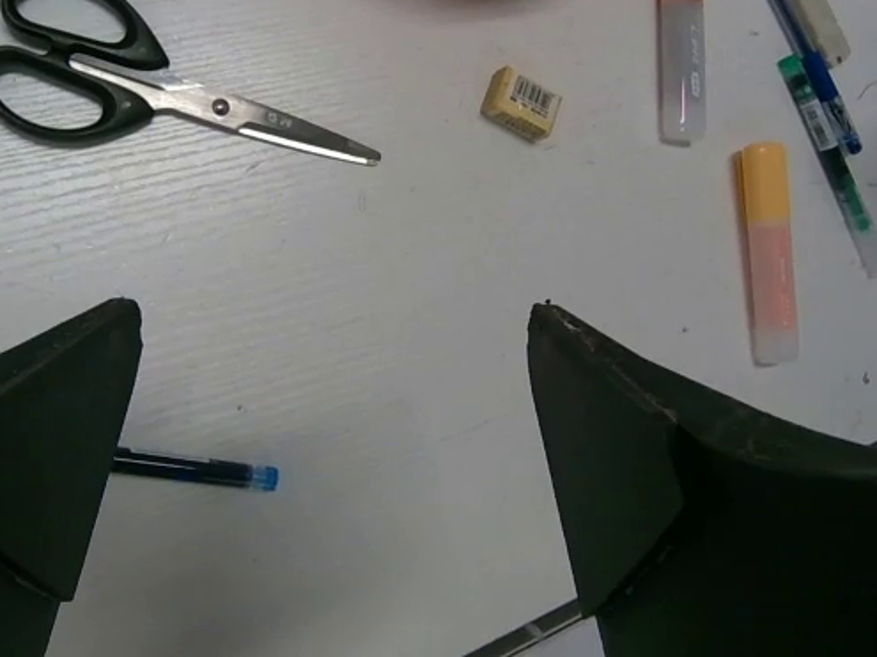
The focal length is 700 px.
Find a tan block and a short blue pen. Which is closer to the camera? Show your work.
Tan block: at (521, 103), depth ≈ 31.8 cm
Short blue pen: at (195, 470), depth ≈ 26.5 cm
Comparison: 26.5 < 31.8
Closer: short blue pen
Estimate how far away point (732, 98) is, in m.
0.383
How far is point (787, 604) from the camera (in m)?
0.063
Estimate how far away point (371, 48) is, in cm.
30.8
